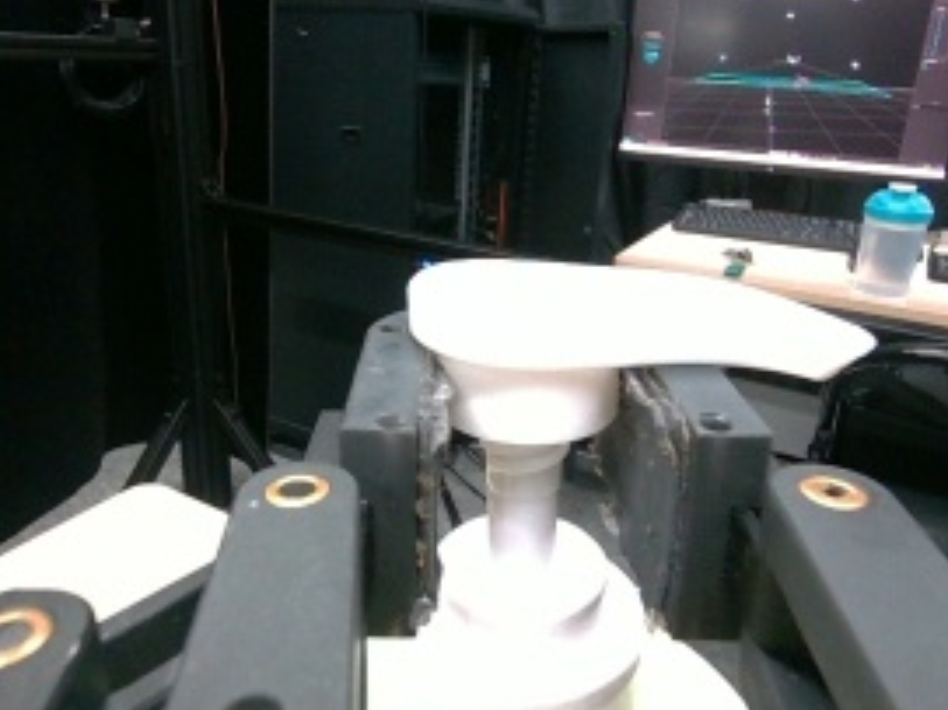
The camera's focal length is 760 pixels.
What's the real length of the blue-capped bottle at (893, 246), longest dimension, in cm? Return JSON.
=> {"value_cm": 16}
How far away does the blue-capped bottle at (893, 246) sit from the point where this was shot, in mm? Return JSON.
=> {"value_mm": 1092}
